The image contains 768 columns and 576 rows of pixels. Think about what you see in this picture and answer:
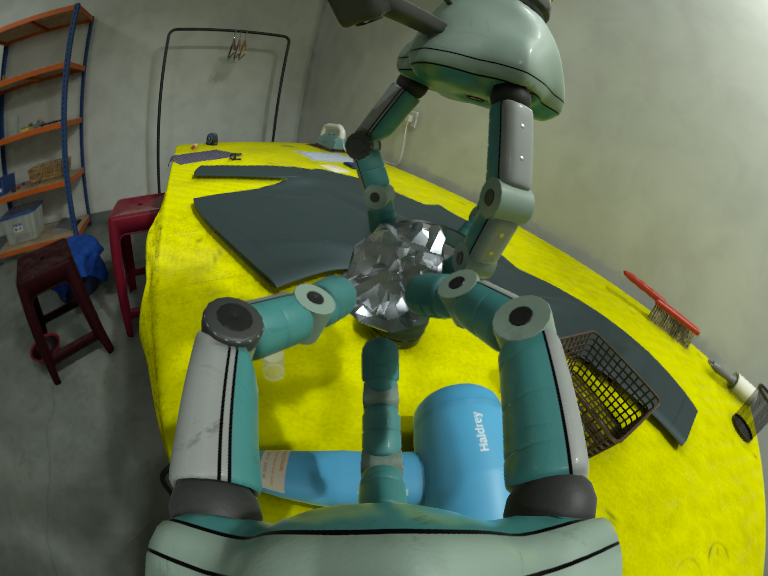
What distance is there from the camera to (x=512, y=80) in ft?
0.324

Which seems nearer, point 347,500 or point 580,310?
point 347,500

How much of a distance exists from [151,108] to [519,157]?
281.2 centimetres

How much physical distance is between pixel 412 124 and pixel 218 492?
1.584 metres

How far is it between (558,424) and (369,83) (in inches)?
78.80

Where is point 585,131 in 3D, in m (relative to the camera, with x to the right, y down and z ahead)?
(0.661, -0.513, 0.744)

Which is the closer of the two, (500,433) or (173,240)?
(500,433)

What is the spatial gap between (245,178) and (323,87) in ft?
5.806

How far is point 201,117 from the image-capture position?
1.929m

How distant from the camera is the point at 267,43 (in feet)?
6.077

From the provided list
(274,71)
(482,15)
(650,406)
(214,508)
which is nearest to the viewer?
(214,508)

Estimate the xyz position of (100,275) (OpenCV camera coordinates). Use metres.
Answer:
(-1.561, -0.069, 1.145)

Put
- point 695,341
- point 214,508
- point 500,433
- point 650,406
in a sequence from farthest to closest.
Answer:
1. point 695,341
2. point 650,406
3. point 500,433
4. point 214,508

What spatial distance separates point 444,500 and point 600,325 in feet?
1.547

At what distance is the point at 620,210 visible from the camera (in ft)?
2.355

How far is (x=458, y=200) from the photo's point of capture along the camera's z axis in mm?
1065

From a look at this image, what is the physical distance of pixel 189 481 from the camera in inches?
1.55

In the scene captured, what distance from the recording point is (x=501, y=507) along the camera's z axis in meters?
0.131

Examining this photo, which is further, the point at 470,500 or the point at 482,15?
the point at 470,500

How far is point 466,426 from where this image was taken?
0.576 ft

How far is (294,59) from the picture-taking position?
6.804ft

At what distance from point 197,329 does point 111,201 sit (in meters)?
2.726

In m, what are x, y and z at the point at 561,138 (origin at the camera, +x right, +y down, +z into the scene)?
(0.606, -0.510, 0.821)
